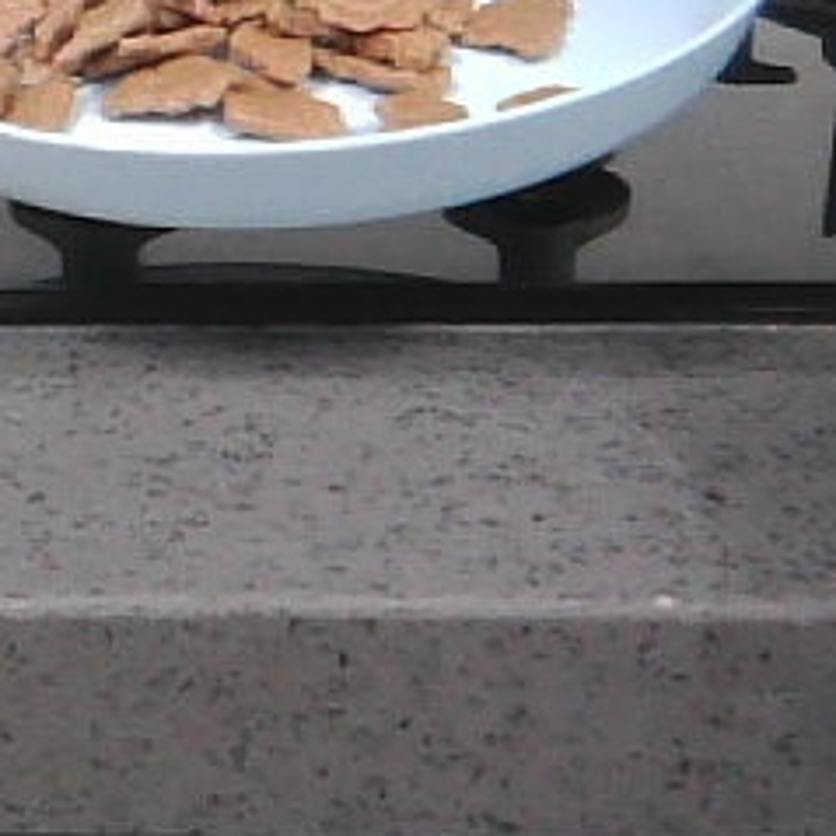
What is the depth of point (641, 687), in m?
0.236
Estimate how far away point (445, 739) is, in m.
0.240
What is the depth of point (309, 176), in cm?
25.2
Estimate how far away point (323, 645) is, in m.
0.234
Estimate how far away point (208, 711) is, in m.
0.239
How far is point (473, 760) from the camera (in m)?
0.241
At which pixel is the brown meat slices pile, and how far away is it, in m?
(330, 19), 0.300 m
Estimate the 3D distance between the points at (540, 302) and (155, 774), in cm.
11.5
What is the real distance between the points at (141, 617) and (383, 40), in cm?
11.4
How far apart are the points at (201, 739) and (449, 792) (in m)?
0.036
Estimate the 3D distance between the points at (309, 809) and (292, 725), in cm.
1.4
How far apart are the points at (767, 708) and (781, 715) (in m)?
0.002
